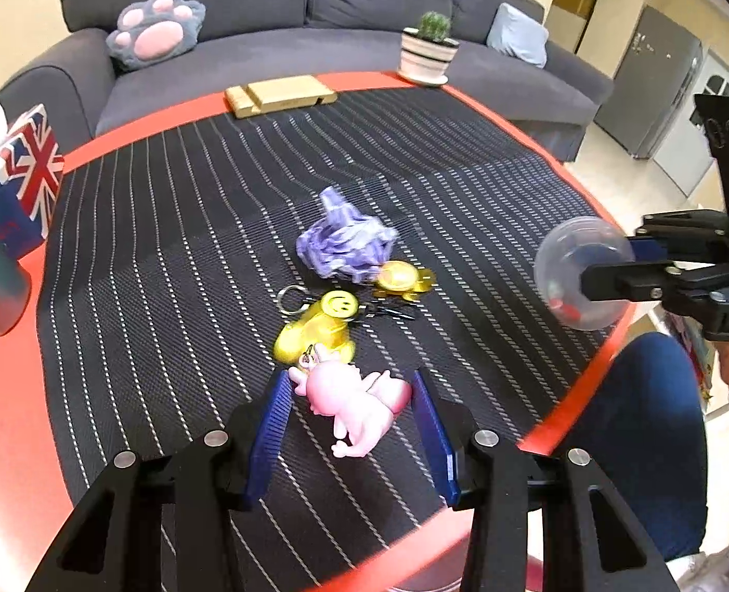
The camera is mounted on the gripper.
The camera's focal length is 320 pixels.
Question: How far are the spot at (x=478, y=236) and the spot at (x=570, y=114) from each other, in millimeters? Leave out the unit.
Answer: 1418

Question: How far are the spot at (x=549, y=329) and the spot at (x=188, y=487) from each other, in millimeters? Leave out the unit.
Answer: 242

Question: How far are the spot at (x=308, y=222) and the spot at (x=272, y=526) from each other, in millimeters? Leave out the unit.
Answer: 195

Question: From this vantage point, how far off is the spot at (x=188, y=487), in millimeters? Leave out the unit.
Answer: 55

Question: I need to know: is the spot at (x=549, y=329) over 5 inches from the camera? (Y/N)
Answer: Y

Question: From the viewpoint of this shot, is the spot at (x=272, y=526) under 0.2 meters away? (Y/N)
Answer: Y

